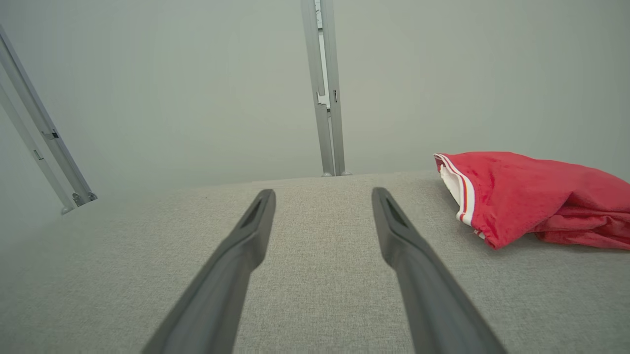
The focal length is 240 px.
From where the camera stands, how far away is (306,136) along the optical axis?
777mm

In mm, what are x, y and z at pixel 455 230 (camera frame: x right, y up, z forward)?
(177, -69, 306)

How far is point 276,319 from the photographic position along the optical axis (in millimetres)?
232

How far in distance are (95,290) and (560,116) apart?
1.071 m

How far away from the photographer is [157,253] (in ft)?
1.110

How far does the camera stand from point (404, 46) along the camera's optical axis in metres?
0.637

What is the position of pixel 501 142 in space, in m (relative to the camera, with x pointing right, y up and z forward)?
(0.547, 0.098, 0.706)

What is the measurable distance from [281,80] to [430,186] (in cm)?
51.3

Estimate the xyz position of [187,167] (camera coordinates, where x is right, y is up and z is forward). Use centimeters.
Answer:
(-45.9, 2.8, 87.5)

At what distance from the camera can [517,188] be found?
0.917 feet

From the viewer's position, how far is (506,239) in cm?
25.1

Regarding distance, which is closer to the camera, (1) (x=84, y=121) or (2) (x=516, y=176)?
(2) (x=516, y=176)

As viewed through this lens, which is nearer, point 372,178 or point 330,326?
point 330,326

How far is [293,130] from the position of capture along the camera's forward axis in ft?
2.538

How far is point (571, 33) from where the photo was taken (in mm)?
569

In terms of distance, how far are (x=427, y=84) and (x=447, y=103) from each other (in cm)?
8.2

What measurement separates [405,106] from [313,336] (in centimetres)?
65.0

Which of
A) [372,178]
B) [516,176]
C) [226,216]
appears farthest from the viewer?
[372,178]

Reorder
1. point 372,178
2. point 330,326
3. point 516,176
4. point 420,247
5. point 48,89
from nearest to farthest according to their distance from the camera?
point 420,247 < point 330,326 < point 516,176 < point 372,178 < point 48,89

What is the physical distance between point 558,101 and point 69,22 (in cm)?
142.1

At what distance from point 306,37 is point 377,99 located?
25.8cm

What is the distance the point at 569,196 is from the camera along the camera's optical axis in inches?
9.71

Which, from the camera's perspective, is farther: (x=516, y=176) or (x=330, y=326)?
(x=516, y=176)
